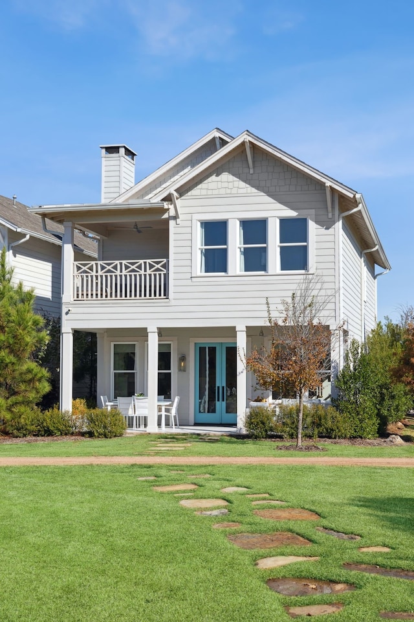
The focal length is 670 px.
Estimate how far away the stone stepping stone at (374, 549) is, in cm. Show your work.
Endpoints: (359, 549), (390, 549)
True span ≈ 28.2 cm
Apparent span = 390 − 359 = 31 px
Distance = focal length × true span / apparent span = 670 × 28.2 / 31 = 609.5 cm
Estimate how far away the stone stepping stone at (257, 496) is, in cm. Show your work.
Endpoints: (245, 496), (269, 495)
True span ≈ 30.5 cm
Apparent span = √((269 − 245)² + (496 − 495)²) = 24 px
Distance = focal length × true span / apparent span = 670 × 30.5 / 24 = 851.5 cm
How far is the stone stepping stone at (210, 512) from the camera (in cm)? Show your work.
Endpoints: (196, 514), (228, 510)
True span ≈ 36.0 cm
Apparent span = √((228 − 196)² + (514 − 510)²) = 32 px
Distance = focal length × true span / apparent span = 670 × 36.0 / 32 = 753.8 cm
